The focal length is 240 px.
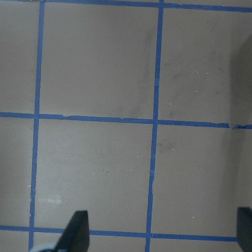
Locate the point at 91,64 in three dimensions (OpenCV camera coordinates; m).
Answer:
(-0.071, -0.126, 0.503)

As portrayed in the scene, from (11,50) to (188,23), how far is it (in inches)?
14.30

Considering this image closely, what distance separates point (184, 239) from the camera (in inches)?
19.87

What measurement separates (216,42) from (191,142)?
21.1 cm

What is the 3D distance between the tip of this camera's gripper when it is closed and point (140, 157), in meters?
0.345

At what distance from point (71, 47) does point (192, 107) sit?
0.906 ft

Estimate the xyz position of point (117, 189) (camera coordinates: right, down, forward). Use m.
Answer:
(-0.017, 0.133, 0.509)

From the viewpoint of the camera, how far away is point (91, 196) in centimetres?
51.3

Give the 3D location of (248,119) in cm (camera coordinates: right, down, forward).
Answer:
(25.3, -1.3, 48.7)

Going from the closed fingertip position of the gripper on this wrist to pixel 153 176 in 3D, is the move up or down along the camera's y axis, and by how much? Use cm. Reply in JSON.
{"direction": "down", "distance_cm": 4.7}

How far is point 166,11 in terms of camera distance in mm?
489

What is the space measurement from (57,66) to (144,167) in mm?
273

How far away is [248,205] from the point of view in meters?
0.494

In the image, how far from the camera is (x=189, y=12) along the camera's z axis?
48.6 cm

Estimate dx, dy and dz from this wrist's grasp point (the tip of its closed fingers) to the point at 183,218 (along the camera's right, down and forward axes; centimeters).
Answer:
(9.6, 13.6, 34.4)

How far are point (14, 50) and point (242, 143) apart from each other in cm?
50.6

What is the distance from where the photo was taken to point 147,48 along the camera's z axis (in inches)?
19.47

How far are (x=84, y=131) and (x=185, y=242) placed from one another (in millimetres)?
316

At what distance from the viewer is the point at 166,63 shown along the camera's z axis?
493mm

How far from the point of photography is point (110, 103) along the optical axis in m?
0.503

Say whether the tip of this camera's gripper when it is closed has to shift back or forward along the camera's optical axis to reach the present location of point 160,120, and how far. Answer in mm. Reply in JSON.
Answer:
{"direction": "forward", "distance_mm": 340}

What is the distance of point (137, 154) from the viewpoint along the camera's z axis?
0.504m
